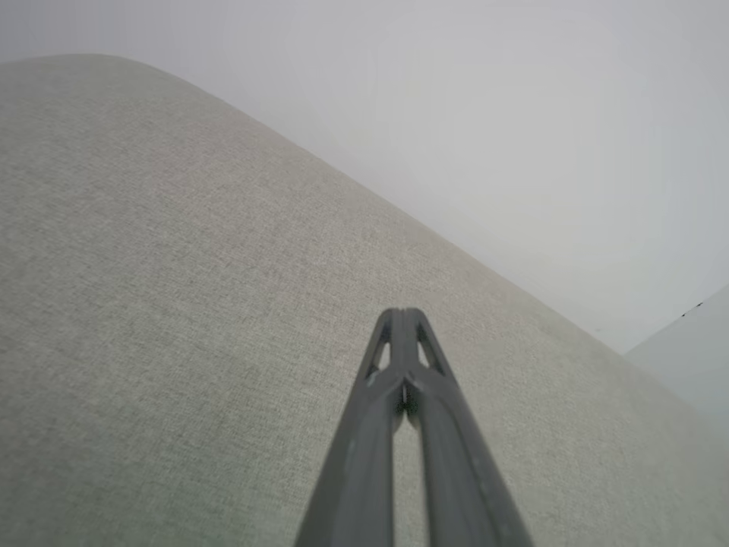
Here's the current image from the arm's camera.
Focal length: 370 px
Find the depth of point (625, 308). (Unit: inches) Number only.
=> 26.9
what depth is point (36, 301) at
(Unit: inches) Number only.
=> 6.8
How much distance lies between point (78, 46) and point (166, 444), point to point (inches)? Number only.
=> 24.3
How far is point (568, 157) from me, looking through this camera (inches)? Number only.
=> 20.8
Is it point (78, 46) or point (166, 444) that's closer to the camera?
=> point (166, 444)
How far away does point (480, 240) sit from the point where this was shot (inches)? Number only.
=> 24.9
